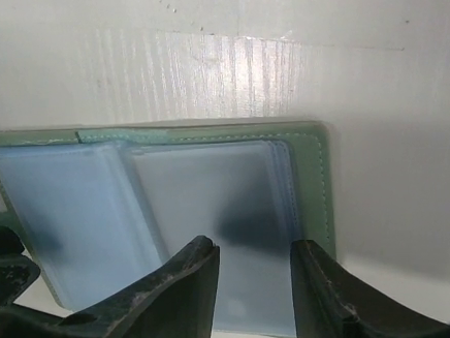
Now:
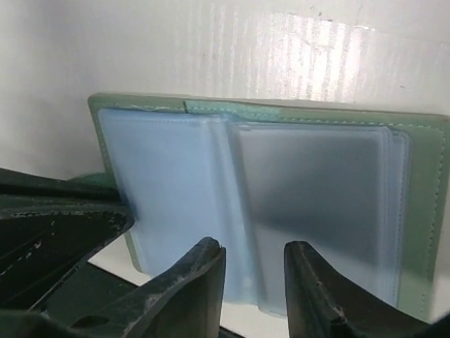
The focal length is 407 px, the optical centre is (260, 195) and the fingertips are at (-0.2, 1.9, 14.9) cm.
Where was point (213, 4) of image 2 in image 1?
[97, 30]
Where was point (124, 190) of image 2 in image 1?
[29, 227]
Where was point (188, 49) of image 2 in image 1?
[82, 76]
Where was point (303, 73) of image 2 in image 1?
[198, 89]
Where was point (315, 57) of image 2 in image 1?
[206, 71]
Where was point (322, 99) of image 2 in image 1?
[219, 112]
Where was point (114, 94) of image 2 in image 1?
[3, 131]
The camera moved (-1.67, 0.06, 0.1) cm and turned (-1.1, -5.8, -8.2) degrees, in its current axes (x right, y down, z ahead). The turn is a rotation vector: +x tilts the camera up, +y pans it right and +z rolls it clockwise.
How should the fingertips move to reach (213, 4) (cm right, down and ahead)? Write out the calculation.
In image 1: (97, 30)
Lens distortion: small
With the camera's turn undone = (97, 30) rotated by (1.1, 5.8, 8.2) degrees = (167, 8)
Parallax in x = 167 - 213 = -46 px
Pixels from centre = 167 - 260 = -93 px
Depth = (focal length * move right - pixels from centre * move ahead) / parallax = (407 * (-1.67) - (-93) * 0.1) / (-46) = (-679.69 - (-9.3)) / (-46) = -670.39 / (-46) = 14.6 cm
Right of the camera = (x - centre x) * depth / focal length = (213 - 260) * 14.6 / 407 = -1.7 cm
Down from the camera = (y - centre y) * depth / focal length = (4 - 195) * 14.6 / 407 = -6.9 cm
Offset = (right, down, depth) - fingertips = (-1.7, -6.9, 14.6) - (-0.2, 1.9, 14.9) = (-1.5, -8.8, -0.3) cm
Would closing now pinch that exact spot? no
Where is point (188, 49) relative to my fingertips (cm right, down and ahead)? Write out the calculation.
In image 1: (82, 76)
Lens distortion: small
With the camera's turn undone = (82, 76) rotated by (1.1, 5.8, 8.2) degrees = (147, 51)
Parallax in x = 147 - 188 = -41 px
Pixels from centre = 147 - 260 = -113 px
Depth = (focal length * move right - pixels from centre * move ahead) / parallax = (407 * (-1.67) - (-113) * 0.1) / (-41) = (-679.69 - (-11.3)) / (-41) = -668.39 / (-41) = 16.3 cm
Right of the camera = (x - centre x) * depth / focal length = (188 - 260) * 16.3 / 407 = -2.9 cm
Down from the camera = (y - centre y) * depth / focal length = (49 - 195) * 16.3 / 407 = -5.8 cm
Offset = (right, down, depth) - fingertips = (-2.9, -5.8, 16.3) - (-0.2, 1.9, 14.9) = (-2.7, -7.7, 1.4) cm
Would closing now pinch that exact spot? no
